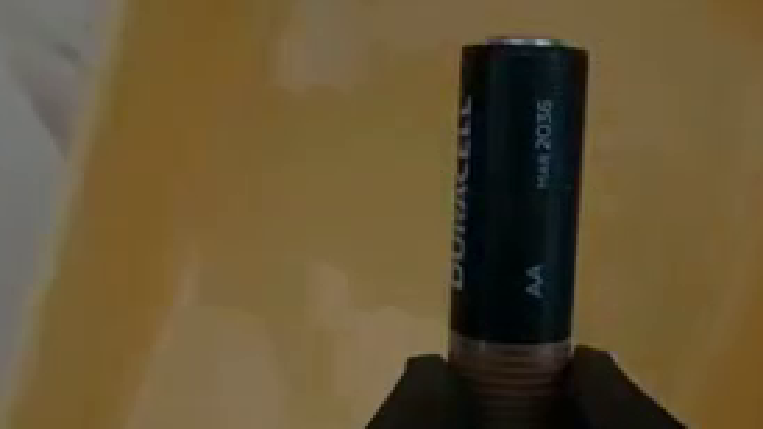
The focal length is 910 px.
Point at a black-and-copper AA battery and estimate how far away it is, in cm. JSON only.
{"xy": [522, 98], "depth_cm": 9.3}
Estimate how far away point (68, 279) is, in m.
0.198
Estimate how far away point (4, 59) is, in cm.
19.2
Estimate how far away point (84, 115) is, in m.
0.193
